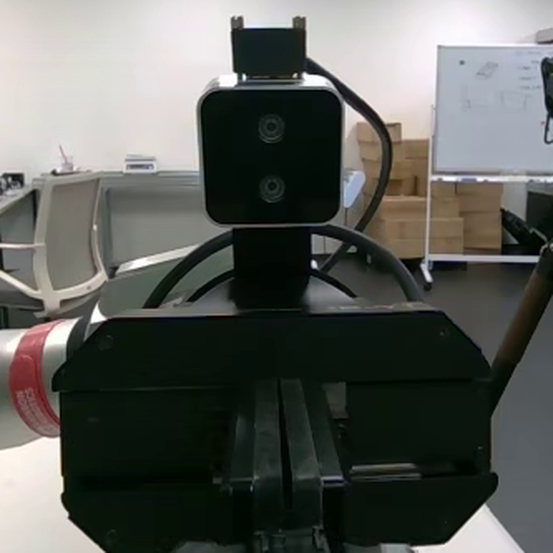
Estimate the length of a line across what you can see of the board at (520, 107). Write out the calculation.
Actual span ≈ 98.1 cm
Edge pixels: (519, 173), (521, 45)
Apparent span = √((521 − 519)² + (173 − 45)²) = 128 px
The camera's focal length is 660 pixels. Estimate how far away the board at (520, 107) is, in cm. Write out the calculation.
Depth = focal length × actual span ÷ apparent span = 660 × 98.1 ÷ 128 = 505.8 cm
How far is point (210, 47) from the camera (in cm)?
542.8
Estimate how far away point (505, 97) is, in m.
5.05
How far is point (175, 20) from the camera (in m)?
5.37
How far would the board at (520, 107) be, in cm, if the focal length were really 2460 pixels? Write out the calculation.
Depth = focal length × actual span ÷ apparent span = 2460 × 98.1 ÷ 128 = 1885.4 cm
